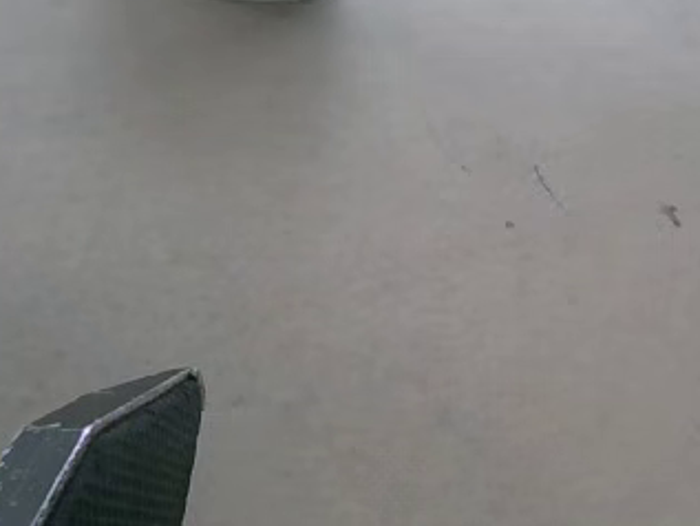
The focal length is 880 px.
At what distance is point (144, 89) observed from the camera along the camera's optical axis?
0.228 m

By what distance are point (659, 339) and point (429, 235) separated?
60mm

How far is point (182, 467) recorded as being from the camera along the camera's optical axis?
0.325 feet

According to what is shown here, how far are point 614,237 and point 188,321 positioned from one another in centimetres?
11.6

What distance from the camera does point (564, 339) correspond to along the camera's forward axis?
19.5 cm

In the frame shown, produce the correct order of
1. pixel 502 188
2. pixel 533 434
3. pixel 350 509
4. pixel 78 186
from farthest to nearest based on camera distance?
pixel 502 188 → pixel 78 186 → pixel 533 434 → pixel 350 509

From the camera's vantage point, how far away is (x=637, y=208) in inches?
9.40

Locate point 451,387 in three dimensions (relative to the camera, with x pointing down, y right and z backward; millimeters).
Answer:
(26, 21, -178)

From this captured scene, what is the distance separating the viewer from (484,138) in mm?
247

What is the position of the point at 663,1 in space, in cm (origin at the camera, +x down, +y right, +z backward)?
(-10.4, 12.5, -34.6)

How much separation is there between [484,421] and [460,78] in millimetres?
128

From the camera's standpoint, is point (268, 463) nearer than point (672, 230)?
Yes

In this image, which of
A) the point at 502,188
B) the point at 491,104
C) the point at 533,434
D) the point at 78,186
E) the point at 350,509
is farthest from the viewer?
the point at 491,104

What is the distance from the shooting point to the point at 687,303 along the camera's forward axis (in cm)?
21.4

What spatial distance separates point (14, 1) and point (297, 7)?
0.258 feet

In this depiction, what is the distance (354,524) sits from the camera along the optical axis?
0.150 metres

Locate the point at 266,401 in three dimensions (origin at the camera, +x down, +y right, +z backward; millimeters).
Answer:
(26, -16, -166)

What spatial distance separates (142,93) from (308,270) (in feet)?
0.225

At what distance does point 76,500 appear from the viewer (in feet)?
0.234

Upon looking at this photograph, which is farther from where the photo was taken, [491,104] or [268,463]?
[491,104]

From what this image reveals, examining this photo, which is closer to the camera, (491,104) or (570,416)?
(570,416)

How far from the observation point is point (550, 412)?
178 millimetres

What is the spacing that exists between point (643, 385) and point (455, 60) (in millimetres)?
127
